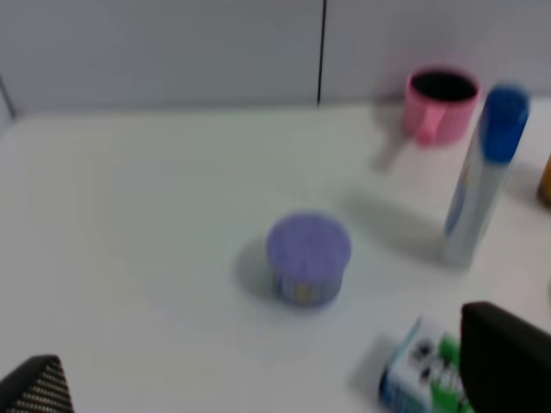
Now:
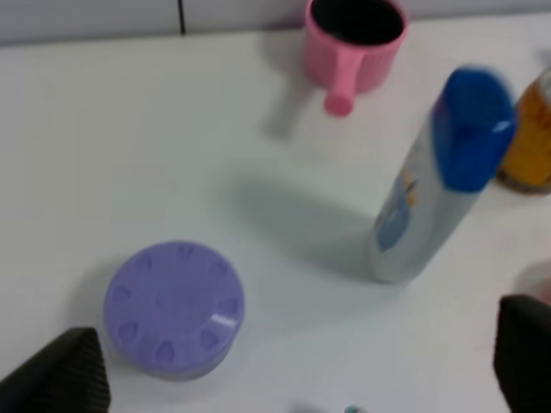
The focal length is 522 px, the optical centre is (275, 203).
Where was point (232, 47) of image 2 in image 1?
[350, 114]
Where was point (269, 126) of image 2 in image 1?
[373, 162]
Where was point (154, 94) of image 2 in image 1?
[294, 137]
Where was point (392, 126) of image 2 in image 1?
hidden
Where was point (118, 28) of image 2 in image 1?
[274, 96]
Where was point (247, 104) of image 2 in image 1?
[358, 148]
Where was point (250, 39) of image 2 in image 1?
[364, 109]
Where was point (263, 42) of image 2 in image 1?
[373, 111]
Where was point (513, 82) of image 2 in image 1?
out of view
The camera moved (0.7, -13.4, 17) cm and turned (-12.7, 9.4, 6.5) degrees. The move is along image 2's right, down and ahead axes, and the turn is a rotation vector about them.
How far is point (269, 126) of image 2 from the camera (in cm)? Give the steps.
Match in image 1: (373, 162)
Lens distortion: small
With the camera's turn undone = (373, 162) rotated by (12.7, -9.4, -6.5) degrees = (276, 37)
Parallax in y = 37 - 126 = -89 px
Pixels from centre = 37 - 203 = -166 px
Depth = (focal length · move down - pixels from centre · move ahead) / parallax = (522 · (-13.4) - (-166) · 17) / (-89) = (-6994.8 - (-2822)) / (-89) = -4172.8 / (-89) = 46.9 cm
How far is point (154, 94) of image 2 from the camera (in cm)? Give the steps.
Match in image 1: (294, 137)
Lens distortion: small
With the camera's turn undone = (294, 137) rotated by (12.7, -9.4, -6.5) degrees = (191, 16)
Parallax in y = 16 - 94 = -78 px
Pixels from centre = 16 - 203 = -187 px
Depth = (focal length · move down - pixels from centre · move ahead) / parallax = (522 · (-13.4) - (-187) · 17) / (-78) = (-6994.8 - (-3179)) / (-78) = -3815.8 / (-78) = 48.9 cm
